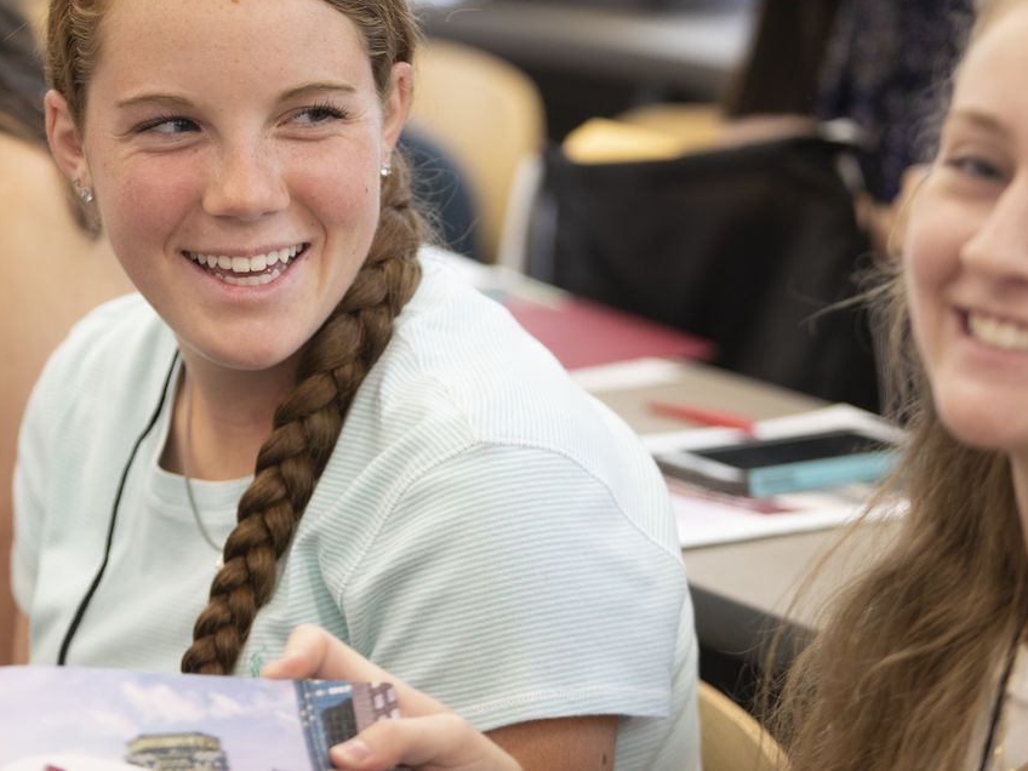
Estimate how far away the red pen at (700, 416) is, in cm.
274.8
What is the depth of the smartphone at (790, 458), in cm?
264.7
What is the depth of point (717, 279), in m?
2.917
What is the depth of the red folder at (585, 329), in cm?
293.1
